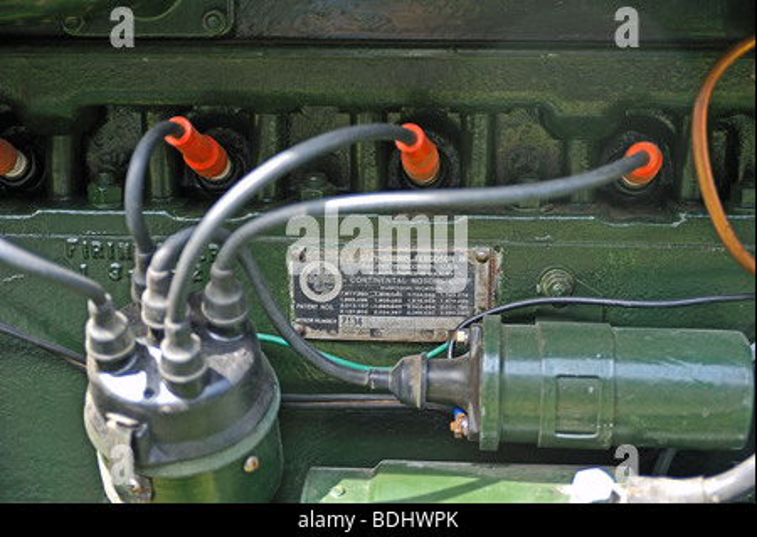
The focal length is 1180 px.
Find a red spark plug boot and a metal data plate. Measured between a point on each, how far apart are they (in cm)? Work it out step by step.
Red spark plug boot: at (201, 152), depth ≈ 54.7 cm
Metal data plate: at (391, 295), depth ≈ 55.9 cm
Difference across the image ≈ 11.0 cm
Depth difference = 55.9 - 54.7 = 1.2 cm
Total distance = sqrt(difference across the image^2 + depth difference^2) = sqrt(11.0^2 + 1.2^2) = 11.1 cm
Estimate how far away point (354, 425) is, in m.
0.588
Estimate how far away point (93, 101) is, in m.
0.565
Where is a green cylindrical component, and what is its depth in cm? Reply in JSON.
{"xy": [187, 421], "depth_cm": 48.1}
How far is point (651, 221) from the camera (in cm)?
55.2
